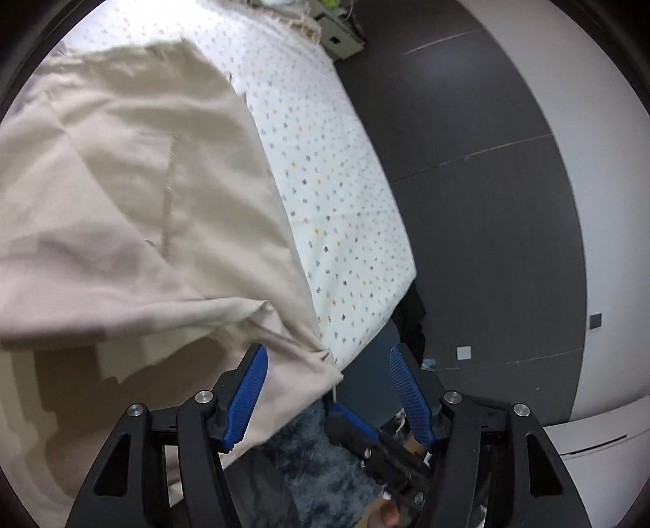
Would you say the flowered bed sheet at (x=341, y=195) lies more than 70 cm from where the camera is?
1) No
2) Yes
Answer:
1
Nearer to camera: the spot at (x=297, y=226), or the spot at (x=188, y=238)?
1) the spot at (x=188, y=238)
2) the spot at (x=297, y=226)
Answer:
1
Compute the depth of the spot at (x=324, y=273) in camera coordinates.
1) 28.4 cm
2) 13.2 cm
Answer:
1
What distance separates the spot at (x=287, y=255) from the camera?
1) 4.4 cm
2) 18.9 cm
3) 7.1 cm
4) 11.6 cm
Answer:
2
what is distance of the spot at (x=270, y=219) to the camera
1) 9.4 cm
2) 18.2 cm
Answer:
2
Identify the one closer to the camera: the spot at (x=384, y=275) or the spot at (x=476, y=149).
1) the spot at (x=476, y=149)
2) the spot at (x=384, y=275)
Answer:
2
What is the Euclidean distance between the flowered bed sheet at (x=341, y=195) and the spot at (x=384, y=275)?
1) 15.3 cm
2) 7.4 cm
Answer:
1
